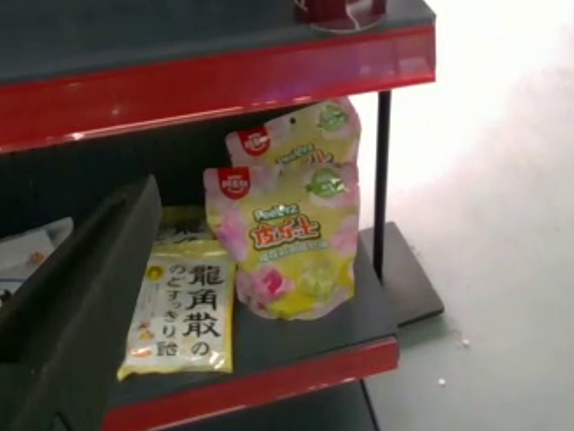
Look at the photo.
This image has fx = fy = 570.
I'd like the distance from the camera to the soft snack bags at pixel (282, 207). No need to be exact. 64 cm
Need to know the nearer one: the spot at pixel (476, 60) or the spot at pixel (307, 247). the spot at pixel (307, 247)
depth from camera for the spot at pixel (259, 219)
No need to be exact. 65 cm
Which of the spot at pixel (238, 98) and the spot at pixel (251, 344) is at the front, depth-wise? the spot at pixel (238, 98)
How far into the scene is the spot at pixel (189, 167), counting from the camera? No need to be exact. 82 cm
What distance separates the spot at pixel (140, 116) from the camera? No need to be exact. 39 cm
